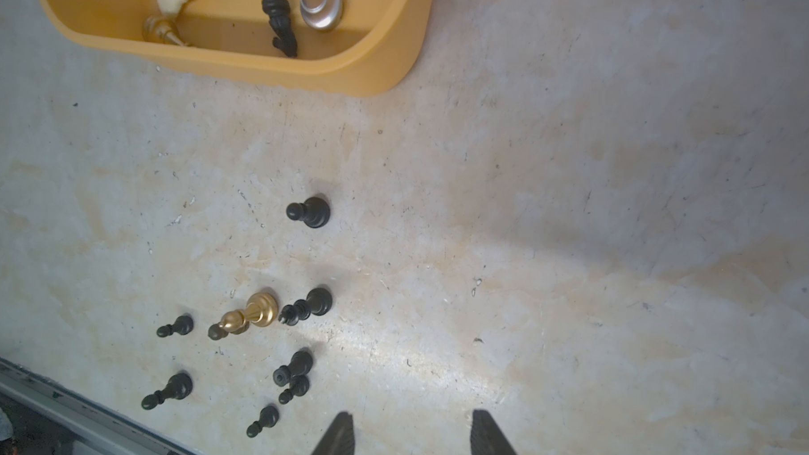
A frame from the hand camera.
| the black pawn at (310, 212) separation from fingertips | 0.148 metres |
